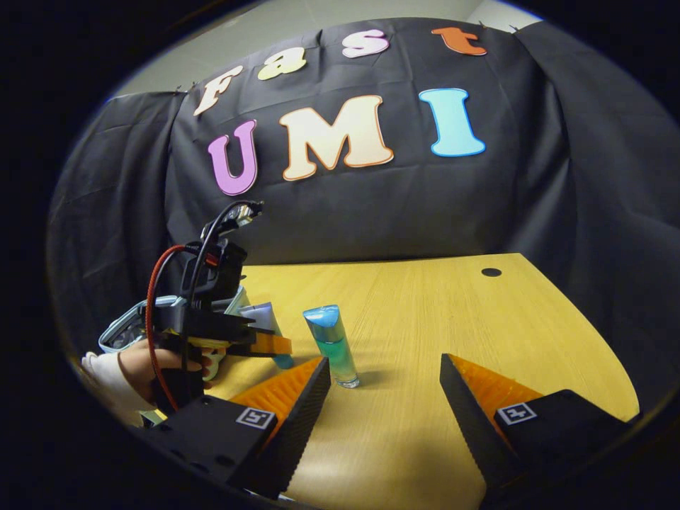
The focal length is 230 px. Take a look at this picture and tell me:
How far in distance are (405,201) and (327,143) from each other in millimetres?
348

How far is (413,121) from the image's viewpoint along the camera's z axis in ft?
1.856

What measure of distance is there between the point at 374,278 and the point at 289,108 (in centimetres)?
76.5

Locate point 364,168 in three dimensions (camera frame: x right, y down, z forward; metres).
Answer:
(0.068, -0.315, 0.668)

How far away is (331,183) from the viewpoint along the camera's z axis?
719 millimetres

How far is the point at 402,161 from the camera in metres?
0.622

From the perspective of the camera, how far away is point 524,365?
20.8 centimetres

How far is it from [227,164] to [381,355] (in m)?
0.939

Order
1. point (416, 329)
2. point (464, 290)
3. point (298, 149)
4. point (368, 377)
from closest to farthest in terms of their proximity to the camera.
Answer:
point (368, 377) → point (416, 329) → point (464, 290) → point (298, 149)

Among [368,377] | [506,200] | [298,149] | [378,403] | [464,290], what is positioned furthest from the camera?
[298,149]

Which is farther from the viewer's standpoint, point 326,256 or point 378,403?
point 326,256

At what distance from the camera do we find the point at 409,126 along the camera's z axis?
1.889 feet

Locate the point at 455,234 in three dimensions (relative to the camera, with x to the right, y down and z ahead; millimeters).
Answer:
(365, -80, 648)

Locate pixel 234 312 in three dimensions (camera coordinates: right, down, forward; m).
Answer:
(-0.241, 0.139, 0.446)

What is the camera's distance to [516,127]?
0.441 metres

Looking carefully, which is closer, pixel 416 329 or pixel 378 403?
pixel 378 403

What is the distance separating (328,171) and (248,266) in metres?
0.586

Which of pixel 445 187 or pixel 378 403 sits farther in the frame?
pixel 445 187

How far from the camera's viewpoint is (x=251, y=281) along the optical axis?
799 millimetres

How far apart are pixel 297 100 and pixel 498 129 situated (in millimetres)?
710

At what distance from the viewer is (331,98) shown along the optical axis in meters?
0.618

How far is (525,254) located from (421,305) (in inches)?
19.47

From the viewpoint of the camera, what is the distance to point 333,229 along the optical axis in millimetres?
774
